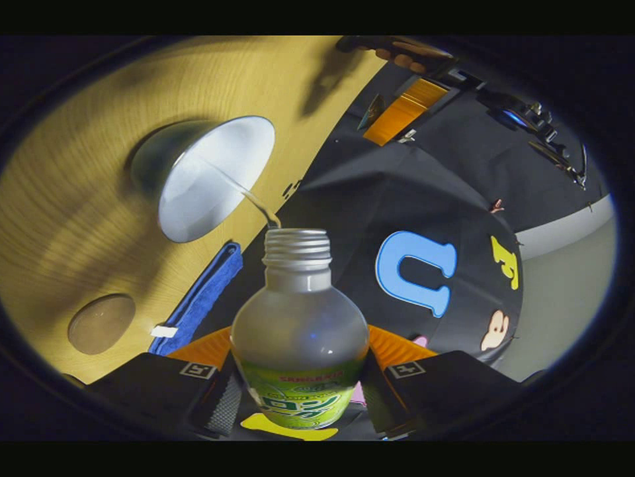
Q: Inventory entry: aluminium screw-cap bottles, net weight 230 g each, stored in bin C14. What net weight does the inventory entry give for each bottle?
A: 230 g each
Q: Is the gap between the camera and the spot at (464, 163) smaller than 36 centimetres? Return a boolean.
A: false
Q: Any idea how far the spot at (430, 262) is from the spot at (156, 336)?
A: That's roughly 67.0 centimetres.
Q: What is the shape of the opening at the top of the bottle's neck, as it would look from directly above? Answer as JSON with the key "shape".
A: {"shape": "circle"}
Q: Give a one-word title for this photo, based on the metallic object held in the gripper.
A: Bottle
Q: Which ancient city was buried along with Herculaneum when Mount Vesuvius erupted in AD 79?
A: Pompeii was buried along with Herculaneum when Mount Vesuvius erupted in AD 79.
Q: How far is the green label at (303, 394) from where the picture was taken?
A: Looks like 6.4 centimetres.
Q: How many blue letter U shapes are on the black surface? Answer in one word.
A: One
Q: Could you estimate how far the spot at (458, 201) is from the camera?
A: Looks like 56.1 centimetres.
